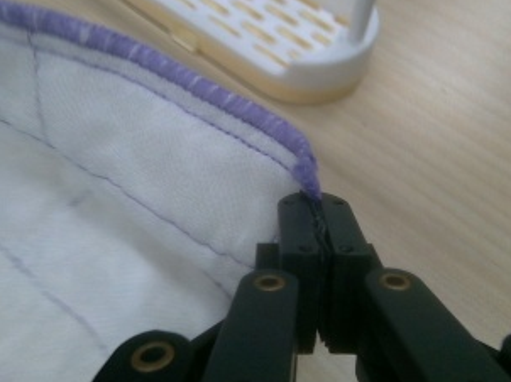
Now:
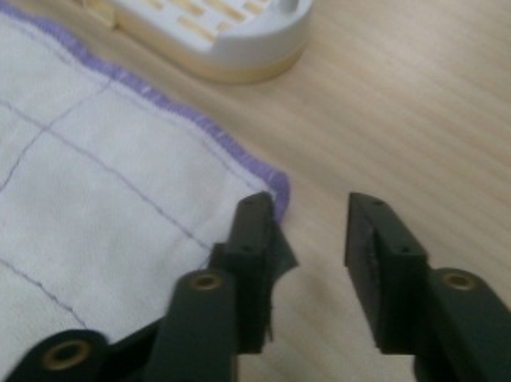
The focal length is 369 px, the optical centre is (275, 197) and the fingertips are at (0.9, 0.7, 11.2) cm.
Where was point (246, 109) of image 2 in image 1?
[311, 128]
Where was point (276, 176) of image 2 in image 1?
[337, 189]
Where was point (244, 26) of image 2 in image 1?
[315, 54]
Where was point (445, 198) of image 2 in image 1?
[496, 218]
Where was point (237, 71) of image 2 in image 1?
[305, 94]
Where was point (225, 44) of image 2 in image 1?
[297, 70]
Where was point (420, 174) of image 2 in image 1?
[472, 195]
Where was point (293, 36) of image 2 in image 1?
[358, 64]
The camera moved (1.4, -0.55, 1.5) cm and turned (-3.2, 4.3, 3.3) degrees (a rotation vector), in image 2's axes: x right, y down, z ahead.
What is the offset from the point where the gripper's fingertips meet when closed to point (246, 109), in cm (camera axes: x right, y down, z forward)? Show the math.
In image 1: (311, 128)
Lens distortion: small
Without the rotation = (311, 128) rotated by (3.2, -4.3, -3.3) degrees = (279, 106)
Parallax in x = 279 - 246 = 33 px
Pixels from centre = 279 - 275 = 4 px
Depth = (focal length * move right - pixels from centre * move ahead) / parallax = (369 * 1.4 - 4 * 1.5) / 33 = (516.6 - 6) / 33 = 510.6 / 33 = 15.5 cm
Right of the camera = (x - centre x) * depth / focal length = (246 - 275) * 15.5 / 369 = -1.2 cm
Down from the camera = (y - centre y) * depth / focal length = (109 - 197) * 15.5 / 369 = -3.7 cm
Offset = (right, down, depth) - fingertips = (-1.2, -3.7, 15.5) - (0.9, 0.7, 11.2) = (-2.1, -4.4, 4.3) cm
Between the fingers? no
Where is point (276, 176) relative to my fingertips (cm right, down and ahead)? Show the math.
In image 1: (337, 189)
Lens distortion: small
Without the rotation = (337, 189) rotated by (3.2, -4.3, -3.3) degrees = (308, 166)
Parallax in x = 308 - 276 = 32 px
Pixels from centre = 308 - 275 = 33 px
Depth = (focal length * move right - pixels from centre * move ahead) / parallax = (369 * 1.4 - 33 * 1.5) / 32 = (516.6 - 49.5) / 32 = 467.1 / 32 = 14.6 cm
Right of the camera = (x - centre x) * depth / focal length = (276 - 275) * 14.6 / 369 = 0.0 cm
Down from the camera = (y - centre y) * depth / focal length = (176 - 197) * 14.6 / 369 = -0.8 cm
Offset = (right, down, depth) - fingertips = (0.0, -0.8, 14.6) - (0.9, 0.7, 11.2) = (-0.9, -1.5, 3.4) cm
Between the fingers? no
